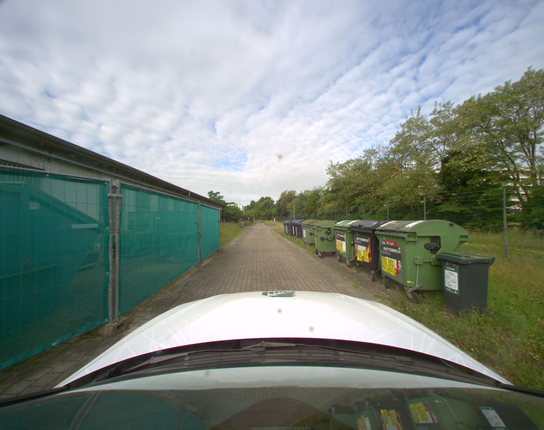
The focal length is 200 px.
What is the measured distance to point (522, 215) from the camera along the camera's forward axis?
15.7m

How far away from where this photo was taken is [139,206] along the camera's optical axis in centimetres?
325

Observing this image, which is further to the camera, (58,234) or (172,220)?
(172,220)

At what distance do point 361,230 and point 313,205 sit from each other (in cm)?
6324

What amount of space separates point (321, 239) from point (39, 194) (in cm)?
717

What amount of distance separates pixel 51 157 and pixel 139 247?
20.9 ft

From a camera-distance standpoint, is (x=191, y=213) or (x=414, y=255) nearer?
(x=414, y=255)

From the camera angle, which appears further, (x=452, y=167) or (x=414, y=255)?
(x=452, y=167)

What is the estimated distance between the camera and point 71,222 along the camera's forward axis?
234 cm

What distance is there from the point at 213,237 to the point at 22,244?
20.6 ft

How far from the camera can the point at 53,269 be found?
7.03 ft

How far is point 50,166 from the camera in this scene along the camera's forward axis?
6572mm

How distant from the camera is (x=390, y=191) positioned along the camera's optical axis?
2634cm

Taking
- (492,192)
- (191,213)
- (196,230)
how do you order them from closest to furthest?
(191,213) < (196,230) < (492,192)

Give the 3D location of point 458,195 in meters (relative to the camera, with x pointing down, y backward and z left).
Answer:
(-1.76, -19.84, -17.84)

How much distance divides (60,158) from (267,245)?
8.98 m

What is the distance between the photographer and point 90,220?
2.49 m

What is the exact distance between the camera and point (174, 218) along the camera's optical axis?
451cm

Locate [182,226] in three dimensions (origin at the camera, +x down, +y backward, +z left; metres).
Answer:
(0.30, -4.94, 2.25)

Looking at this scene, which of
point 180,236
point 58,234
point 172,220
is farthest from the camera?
point 180,236

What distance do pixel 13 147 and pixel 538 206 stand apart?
90.6ft

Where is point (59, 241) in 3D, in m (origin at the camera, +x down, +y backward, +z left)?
(0.30, -2.21, 2.35)

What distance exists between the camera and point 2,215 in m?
1.88
